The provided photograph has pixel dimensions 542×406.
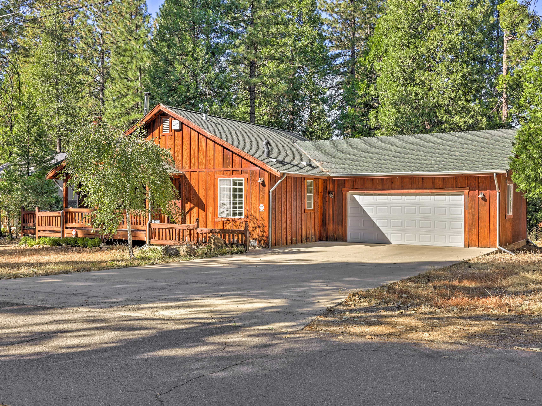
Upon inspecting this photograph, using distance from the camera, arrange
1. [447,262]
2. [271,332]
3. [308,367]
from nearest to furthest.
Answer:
[308,367] → [271,332] → [447,262]

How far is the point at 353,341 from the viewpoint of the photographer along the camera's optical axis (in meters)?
6.51

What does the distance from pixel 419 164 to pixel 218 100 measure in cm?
1737

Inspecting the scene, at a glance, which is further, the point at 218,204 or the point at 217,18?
the point at 217,18

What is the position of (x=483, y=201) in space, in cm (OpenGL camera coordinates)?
(770, 7, -1878)

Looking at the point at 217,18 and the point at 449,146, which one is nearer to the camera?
the point at 449,146

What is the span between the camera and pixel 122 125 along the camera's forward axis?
33.4m

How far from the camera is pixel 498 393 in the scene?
4.69 meters

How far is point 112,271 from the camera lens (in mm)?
13249

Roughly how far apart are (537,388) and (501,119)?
29595 mm

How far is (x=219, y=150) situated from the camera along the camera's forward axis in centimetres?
2005

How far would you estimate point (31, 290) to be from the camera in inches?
402

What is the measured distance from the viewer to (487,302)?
28.7 ft

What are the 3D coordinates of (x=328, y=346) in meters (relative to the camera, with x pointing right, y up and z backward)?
(0.70, -1.74, -6.26)

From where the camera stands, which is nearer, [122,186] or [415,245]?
[122,186]

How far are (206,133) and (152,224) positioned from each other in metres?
4.07

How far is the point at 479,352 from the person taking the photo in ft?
19.5

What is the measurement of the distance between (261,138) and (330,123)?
15369 millimetres

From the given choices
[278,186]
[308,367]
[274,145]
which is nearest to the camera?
[308,367]

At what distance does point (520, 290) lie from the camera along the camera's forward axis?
9911 millimetres

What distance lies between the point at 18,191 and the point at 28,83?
21.5 metres

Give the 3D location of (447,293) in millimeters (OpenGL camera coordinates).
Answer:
(3260, -1677, -9592)

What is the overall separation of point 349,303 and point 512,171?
41.3 ft
